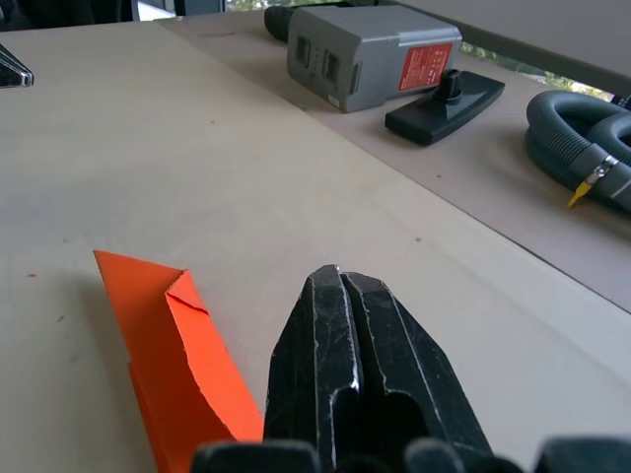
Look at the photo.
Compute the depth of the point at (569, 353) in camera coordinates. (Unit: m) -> 0.190m
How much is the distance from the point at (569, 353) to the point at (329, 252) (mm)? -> 133mm
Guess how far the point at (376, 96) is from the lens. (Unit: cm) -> 37.3cm
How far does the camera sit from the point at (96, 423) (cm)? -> 14.7cm
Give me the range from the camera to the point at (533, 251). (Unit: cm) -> 24.4cm
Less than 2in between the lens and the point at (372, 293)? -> No
